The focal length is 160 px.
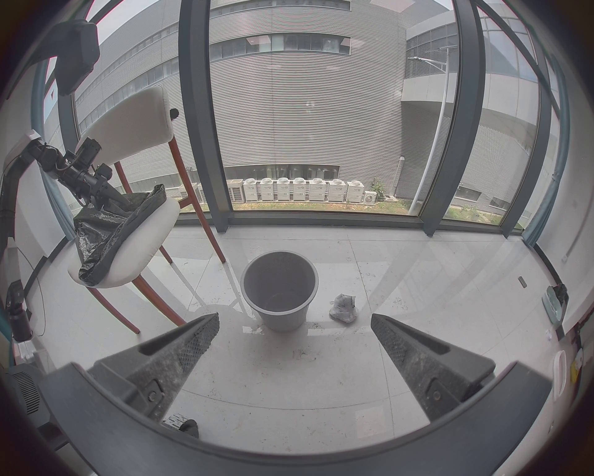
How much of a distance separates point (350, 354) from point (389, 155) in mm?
994

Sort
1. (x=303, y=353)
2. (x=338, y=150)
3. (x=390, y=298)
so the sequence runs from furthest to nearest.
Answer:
1. (x=338, y=150)
2. (x=390, y=298)
3. (x=303, y=353)

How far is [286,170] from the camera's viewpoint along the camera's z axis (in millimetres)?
864

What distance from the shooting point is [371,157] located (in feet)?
2.614

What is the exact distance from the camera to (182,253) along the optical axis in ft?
2.645

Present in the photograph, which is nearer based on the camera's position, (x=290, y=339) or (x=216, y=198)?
(x=290, y=339)

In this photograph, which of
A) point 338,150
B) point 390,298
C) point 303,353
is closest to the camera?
point 303,353

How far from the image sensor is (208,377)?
387 mm

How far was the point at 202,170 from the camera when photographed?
71.6cm

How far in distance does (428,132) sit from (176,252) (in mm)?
1641

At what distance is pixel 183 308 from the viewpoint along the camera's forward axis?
57.1 cm

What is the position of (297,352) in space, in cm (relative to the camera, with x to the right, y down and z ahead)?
(0.4, 38.4, 47.8)

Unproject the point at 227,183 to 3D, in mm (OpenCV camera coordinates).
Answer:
(-421, -336, 903)

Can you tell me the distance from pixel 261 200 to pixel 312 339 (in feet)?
2.639

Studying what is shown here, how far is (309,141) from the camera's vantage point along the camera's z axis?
0.762 metres

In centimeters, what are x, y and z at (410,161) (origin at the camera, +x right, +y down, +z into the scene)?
(68.8, -46.5, 78.9)

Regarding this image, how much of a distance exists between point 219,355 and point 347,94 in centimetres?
122.6

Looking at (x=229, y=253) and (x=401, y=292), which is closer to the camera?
(x=401, y=292)

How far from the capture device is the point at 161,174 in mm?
811

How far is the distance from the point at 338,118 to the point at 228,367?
1150 millimetres

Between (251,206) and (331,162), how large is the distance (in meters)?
0.555

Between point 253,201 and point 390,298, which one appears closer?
point 390,298

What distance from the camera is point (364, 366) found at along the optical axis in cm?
42.7
